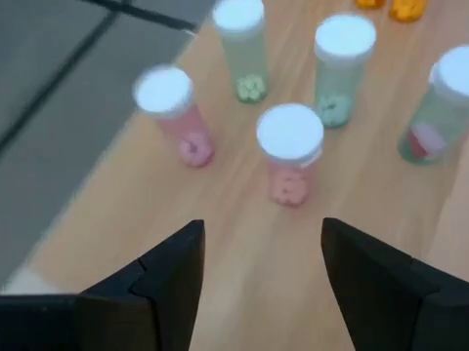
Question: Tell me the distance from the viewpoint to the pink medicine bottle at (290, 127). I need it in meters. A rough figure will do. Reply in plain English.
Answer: Along the camera's viewing axis, the pink medicine bottle at (290, 127) is 0.12m out.

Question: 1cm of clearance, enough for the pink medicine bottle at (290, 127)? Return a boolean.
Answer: false

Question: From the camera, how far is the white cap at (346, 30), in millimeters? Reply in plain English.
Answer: The range from the camera to the white cap at (346, 30) is 141mm.

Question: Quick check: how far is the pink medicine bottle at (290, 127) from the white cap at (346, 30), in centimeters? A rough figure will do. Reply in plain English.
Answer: The pink medicine bottle at (290, 127) and the white cap at (346, 30) are 6cm apart.

